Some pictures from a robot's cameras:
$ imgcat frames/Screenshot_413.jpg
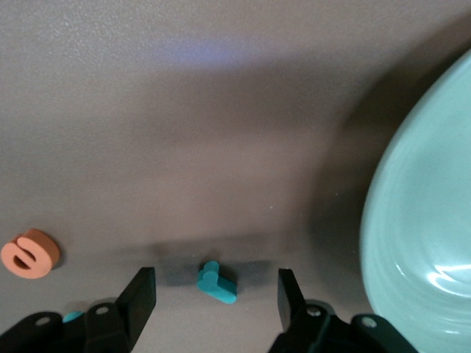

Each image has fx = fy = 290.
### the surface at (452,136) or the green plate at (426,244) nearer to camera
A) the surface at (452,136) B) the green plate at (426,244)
A

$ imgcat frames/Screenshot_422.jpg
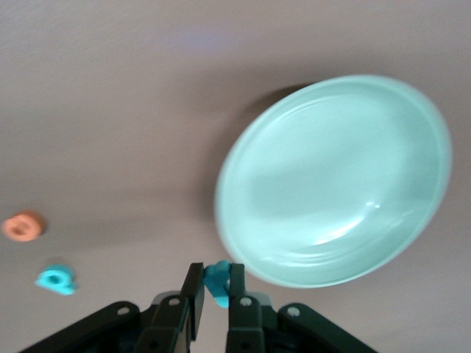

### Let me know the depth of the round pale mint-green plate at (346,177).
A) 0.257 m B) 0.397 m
A

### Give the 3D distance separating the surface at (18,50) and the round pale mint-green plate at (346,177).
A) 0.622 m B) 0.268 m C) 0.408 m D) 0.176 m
B

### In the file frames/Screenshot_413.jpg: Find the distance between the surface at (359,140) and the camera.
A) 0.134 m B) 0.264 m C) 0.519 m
A

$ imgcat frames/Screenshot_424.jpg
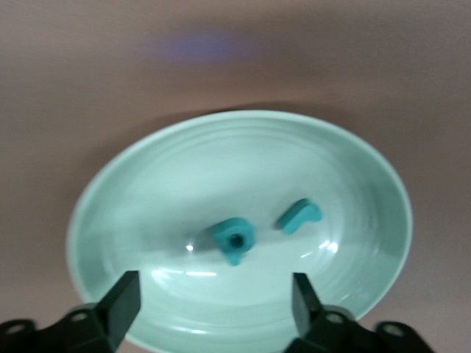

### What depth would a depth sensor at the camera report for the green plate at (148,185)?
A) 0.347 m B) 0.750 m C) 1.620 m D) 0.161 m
D

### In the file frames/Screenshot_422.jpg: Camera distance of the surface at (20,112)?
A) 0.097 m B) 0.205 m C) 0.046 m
B

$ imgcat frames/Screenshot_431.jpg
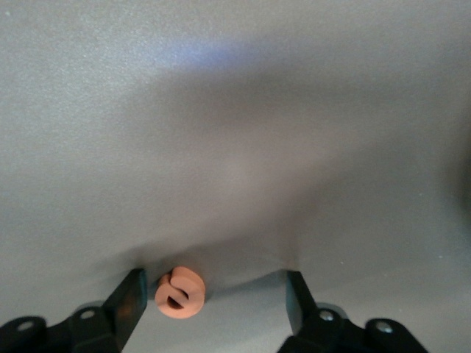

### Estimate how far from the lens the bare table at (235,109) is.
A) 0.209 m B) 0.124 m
B

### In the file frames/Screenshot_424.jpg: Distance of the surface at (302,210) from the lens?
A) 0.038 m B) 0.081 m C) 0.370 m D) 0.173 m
D

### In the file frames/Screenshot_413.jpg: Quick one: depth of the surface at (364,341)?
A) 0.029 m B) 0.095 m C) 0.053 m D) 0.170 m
B

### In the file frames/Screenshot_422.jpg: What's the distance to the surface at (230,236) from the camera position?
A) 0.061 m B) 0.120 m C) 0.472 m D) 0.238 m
D

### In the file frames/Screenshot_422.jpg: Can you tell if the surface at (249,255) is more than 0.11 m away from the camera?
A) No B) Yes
B

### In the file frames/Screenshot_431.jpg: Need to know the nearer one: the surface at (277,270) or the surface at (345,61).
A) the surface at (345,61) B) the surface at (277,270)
A

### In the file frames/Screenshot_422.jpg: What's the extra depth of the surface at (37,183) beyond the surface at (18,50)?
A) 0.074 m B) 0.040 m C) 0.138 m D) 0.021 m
B

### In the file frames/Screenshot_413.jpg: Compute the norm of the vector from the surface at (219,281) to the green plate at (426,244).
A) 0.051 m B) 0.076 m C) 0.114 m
C

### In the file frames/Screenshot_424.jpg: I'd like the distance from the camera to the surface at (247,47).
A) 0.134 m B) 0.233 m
A

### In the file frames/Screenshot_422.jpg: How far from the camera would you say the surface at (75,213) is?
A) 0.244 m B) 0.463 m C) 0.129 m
A

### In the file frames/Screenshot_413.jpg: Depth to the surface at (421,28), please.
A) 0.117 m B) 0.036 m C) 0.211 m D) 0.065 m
A

